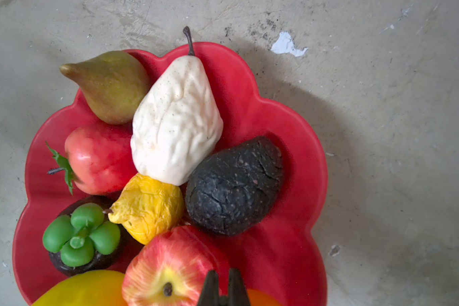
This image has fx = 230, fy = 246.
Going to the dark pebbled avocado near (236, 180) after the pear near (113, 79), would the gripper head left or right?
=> right
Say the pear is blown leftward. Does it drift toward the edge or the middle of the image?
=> the edge
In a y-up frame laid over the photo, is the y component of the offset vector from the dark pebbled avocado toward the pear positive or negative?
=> positive
